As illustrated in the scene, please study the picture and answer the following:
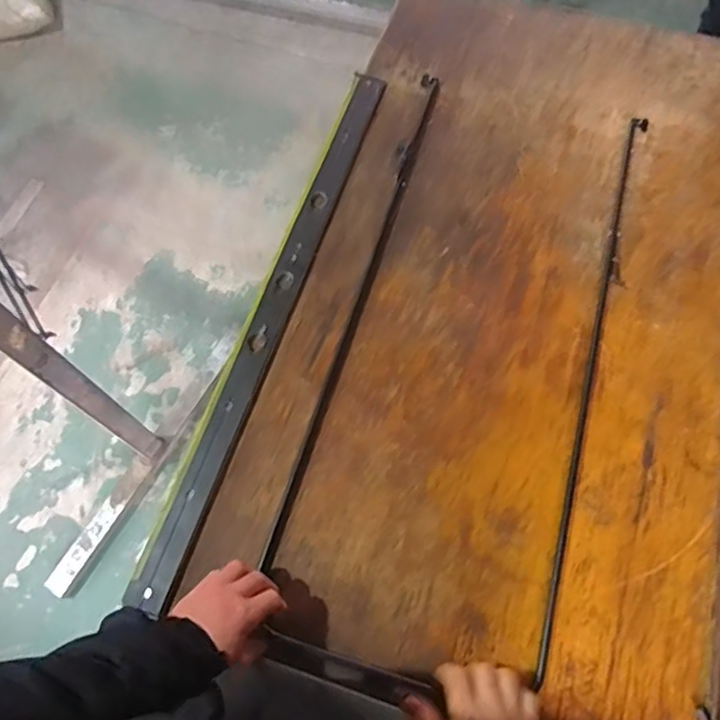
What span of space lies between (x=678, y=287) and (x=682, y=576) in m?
0.398

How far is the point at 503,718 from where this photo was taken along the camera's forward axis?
58.1 cm

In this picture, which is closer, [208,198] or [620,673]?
[620,673]

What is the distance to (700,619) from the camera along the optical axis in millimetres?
682

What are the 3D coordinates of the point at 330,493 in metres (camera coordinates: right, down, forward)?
(-0.037, 0.167, 0.750)

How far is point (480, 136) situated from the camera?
975 millimetres

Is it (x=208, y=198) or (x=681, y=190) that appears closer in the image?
(x=681, y=190)

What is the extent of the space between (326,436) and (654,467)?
1.364 ft

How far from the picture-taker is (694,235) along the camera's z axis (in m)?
0.893

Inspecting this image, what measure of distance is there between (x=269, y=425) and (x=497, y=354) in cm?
32.2

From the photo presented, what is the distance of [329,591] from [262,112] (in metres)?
1.723

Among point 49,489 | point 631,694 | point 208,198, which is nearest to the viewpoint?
point 631,694

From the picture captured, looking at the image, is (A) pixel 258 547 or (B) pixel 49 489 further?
(B) pixel 49 489

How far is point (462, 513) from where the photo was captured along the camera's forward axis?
73.5cm

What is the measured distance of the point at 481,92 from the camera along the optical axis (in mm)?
1008

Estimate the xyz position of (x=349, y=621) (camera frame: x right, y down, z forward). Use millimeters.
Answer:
(-12, 299, 687)

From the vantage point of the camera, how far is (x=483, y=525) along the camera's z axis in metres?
0.730

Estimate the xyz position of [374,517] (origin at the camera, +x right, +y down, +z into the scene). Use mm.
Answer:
(18, 193, 735)

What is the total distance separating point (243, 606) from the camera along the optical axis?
603mm

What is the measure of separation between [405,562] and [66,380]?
703mm

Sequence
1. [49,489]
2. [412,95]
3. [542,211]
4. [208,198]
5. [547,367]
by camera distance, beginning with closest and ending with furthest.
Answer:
[547,367]
[542,211]
[412,95]
[49,489]
[208,198]

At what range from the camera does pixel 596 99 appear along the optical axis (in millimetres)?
1003

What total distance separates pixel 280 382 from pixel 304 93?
1.515 m
